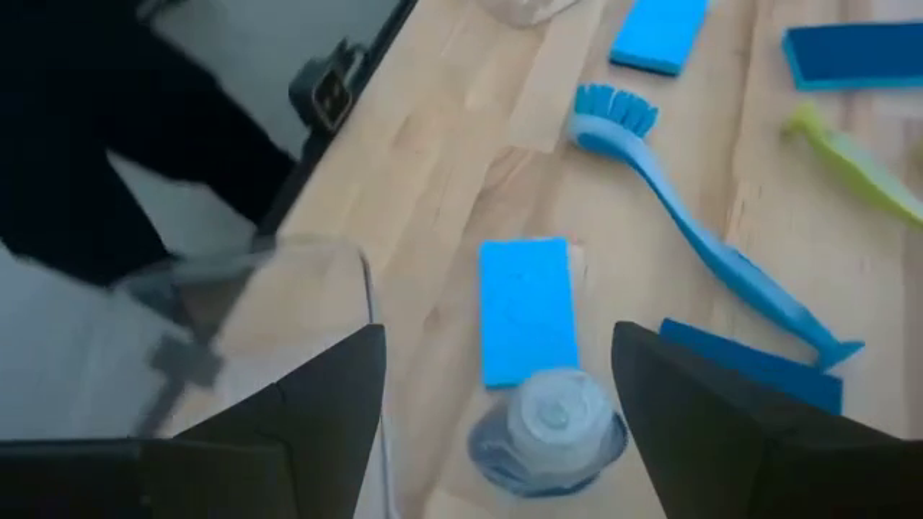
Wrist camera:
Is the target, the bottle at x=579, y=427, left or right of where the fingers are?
right

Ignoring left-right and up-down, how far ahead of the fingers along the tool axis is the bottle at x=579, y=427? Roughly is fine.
2 centimeters

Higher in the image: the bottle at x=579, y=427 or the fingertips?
the fingertips

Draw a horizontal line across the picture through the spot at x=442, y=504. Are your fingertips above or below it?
above

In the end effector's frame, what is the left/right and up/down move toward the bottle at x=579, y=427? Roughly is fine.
3 centimeters to the right, then 4 centimeters down

